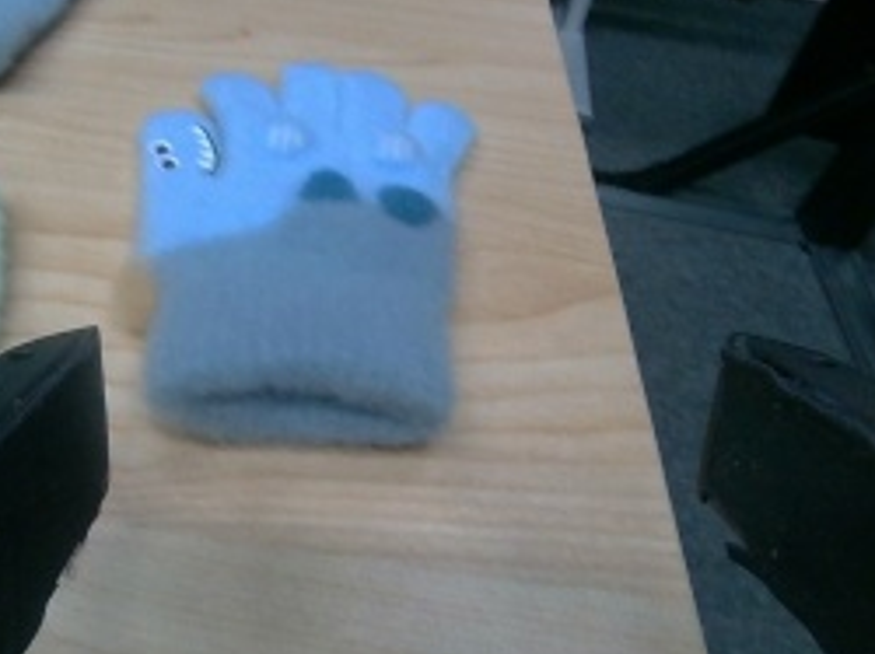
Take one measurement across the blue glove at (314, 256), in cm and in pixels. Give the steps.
True size ~ 7.0 cm
Edges: (138, 245), (456, 265)
Size in pixels = sqrt((456 - 138)**2 + (265 - 245)**2) = 319 px
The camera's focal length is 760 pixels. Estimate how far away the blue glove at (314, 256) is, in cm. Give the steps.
Depth = focal length * true size / size in pixels = 760 * 7.0 / 319 = 16.7 cm
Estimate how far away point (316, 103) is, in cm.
21.0
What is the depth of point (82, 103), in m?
0.213
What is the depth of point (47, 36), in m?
0.235
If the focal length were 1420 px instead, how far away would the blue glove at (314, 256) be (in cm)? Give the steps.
Depth = focal length * true size / size in pixels = 1420 * 7.0 / 319 = 31.2 cm
